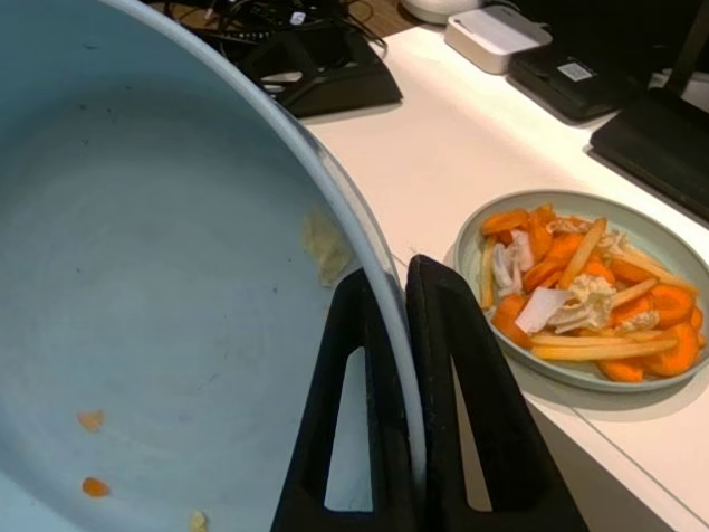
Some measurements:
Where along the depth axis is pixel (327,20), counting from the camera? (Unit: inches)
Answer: 28.5 in
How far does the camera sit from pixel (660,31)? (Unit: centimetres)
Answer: 73.9 cm
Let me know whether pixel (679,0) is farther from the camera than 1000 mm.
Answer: nope
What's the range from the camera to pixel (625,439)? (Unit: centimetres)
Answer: 46.3 cm
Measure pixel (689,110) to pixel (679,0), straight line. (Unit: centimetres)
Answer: 10.7 cm
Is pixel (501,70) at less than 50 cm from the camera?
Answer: nope
